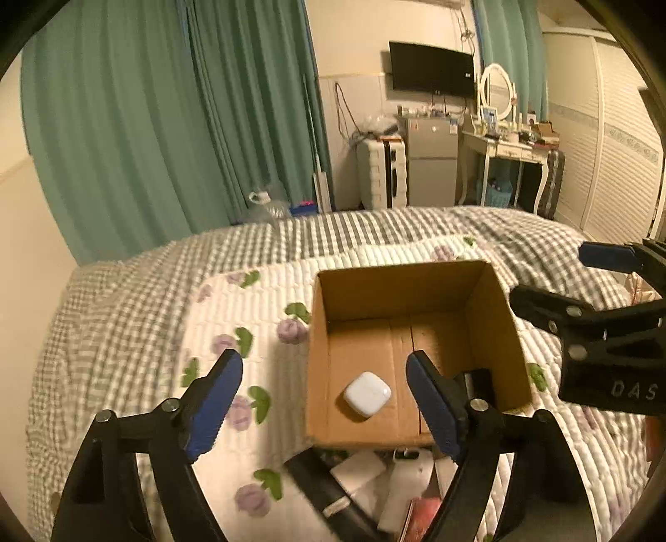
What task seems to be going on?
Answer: Putting small items into a box, or taking them out
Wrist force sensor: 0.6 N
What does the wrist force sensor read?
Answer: The wrist force sensor reads 0.6 N.
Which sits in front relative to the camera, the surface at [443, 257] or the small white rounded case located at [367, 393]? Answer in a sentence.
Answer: The nearer one is the small white rounded case located at [367, 393].
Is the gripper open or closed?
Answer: Open
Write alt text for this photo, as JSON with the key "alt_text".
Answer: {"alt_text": "Wide-angle view past black gripper fingers of an open cardboard box on a bed with a floral quilt, in a bedroom with green curtains."}
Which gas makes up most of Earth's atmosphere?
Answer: Nitrogen
